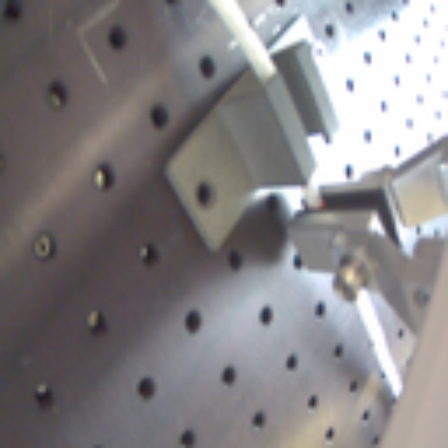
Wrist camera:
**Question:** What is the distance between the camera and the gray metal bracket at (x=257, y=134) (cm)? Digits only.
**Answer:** 12.4

